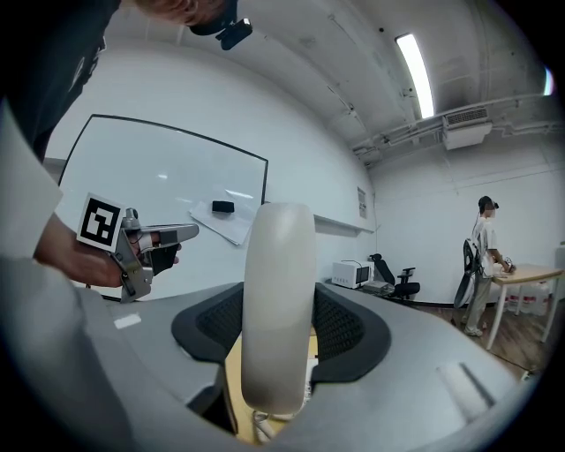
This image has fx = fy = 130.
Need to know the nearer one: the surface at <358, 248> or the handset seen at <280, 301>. the handset seen at <280, 301>
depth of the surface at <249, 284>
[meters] 0.084 meters
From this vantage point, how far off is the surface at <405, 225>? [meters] 2.032 meters
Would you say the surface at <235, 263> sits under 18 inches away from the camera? no
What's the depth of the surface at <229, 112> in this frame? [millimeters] 864 millimeters
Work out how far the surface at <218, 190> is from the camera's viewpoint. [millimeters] 663 millimeters
